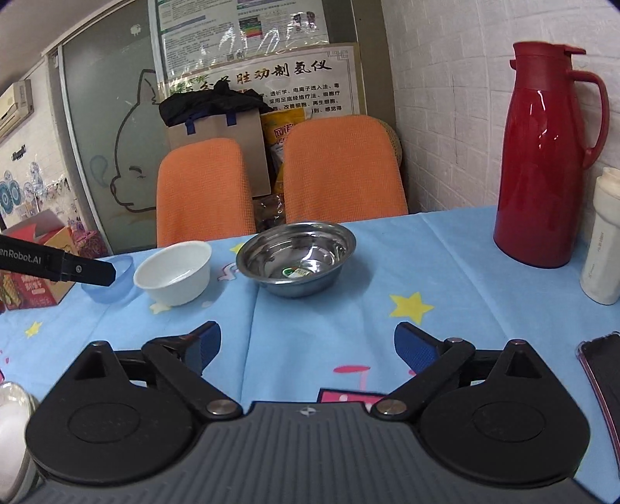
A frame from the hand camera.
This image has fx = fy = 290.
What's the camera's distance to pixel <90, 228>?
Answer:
about 147.3 centimetres
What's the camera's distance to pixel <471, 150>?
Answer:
about 59.3 centimetres
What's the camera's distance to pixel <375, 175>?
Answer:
about 84.7 centimetres
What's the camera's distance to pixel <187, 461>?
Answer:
about 3.7 centimetres
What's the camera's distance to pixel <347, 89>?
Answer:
about 112.5 centimetres
